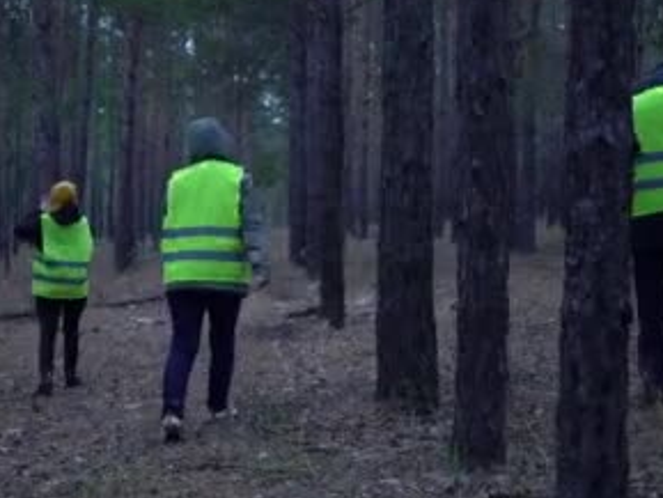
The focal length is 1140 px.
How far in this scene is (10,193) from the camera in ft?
135

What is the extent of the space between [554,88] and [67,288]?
16011 millimetres

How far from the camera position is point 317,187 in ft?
54.1

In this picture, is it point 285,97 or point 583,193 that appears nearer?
point 583,193

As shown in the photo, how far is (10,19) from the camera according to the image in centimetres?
1371

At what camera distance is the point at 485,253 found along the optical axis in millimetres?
6224

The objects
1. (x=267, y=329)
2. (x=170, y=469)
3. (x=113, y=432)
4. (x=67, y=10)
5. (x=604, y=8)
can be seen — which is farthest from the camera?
(x=67, y=10)

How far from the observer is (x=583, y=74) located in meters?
4.41

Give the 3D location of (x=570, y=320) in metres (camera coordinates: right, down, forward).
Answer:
(0.91, 0.27, 4.43)

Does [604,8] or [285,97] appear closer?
[604,8]

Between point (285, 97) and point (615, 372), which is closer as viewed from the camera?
point (615, 372)

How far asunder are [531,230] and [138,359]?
11.9 m

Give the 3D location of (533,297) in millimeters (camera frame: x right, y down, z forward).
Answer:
(2941, 710, 16904)

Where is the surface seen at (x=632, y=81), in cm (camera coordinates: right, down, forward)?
(115, -64, 449)

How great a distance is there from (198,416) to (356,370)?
2130 millimetres

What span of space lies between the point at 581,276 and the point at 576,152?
0.48 metres

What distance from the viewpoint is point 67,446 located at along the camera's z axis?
8.75 metres

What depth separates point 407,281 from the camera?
319 inches

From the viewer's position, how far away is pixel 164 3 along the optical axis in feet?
79.1

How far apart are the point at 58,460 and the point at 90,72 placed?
65.0 ft

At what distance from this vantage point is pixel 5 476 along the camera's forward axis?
306 inches

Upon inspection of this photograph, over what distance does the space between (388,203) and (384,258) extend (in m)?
0.40

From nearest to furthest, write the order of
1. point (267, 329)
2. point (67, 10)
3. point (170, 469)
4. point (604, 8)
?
point (604, 8) → point (170, 469) → point (267, 329) → point (67, 10)
